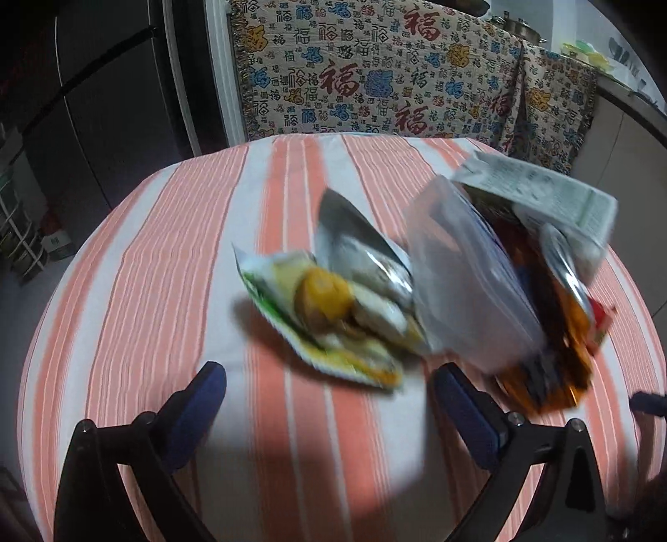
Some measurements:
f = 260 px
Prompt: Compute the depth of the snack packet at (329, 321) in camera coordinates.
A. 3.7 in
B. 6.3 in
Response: A

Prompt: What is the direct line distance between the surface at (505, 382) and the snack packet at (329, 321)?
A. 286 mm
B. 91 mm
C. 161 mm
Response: B

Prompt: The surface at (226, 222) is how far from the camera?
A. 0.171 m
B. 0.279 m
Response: A

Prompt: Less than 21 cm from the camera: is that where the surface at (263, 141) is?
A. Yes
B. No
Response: B

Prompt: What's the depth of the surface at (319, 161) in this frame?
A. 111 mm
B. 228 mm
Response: B

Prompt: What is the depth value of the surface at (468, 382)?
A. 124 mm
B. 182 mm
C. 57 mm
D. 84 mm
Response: D

